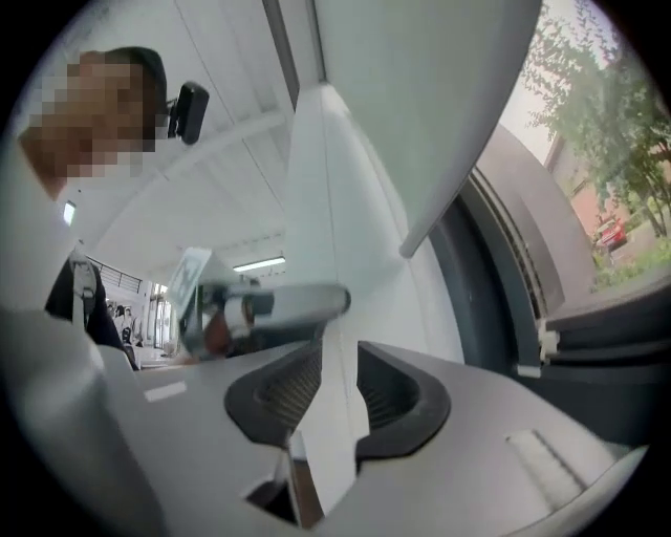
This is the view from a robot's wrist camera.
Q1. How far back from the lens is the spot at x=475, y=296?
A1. 0.158 metres or so.

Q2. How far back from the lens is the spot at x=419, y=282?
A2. 0.204 metres or so.

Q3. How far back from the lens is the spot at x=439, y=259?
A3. 0.208 metres or so.

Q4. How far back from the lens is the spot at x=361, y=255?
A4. 0.231 metres or so.

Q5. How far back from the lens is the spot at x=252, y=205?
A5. 2.137 metres or so.

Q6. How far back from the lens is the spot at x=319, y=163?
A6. 0.318 metres or so.

